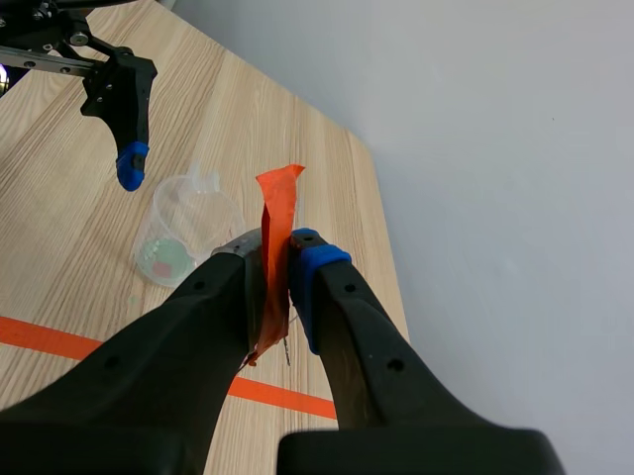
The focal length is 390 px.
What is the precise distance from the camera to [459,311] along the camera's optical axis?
3.348ft

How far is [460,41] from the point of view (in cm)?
77.7

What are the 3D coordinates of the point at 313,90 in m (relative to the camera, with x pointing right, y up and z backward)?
(-0.023, 0.355, -0.949)

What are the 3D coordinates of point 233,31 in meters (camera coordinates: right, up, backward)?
(-0.228, 0.520, -0.979)

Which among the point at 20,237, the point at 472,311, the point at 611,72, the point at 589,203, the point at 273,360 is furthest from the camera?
the point at 472,311

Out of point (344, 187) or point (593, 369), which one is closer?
point (344, 187)

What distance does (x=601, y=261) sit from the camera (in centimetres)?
82.5

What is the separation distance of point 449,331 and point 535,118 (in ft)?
1.897

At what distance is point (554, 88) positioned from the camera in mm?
743

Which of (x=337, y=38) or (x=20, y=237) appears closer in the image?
(x=20, y=237)

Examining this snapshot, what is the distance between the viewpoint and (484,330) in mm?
1008

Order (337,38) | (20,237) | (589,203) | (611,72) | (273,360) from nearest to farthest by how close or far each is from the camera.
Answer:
(20,237) → (273,360) → (611,72) → (589,203) → (337,38)

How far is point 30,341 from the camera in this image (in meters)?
0.299

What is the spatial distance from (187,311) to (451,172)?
890 mm

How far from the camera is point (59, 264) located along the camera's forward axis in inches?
13.61

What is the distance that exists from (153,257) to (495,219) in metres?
0.765

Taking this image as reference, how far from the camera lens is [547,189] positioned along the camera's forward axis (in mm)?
818

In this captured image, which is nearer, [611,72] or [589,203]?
[611,72]

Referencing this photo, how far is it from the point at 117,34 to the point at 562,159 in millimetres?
843

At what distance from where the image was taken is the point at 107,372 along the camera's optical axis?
61 mm

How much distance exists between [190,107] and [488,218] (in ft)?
2.226

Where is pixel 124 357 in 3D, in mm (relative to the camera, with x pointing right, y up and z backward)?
(-33, -20, -64)

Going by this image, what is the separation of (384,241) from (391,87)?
1.209 ft
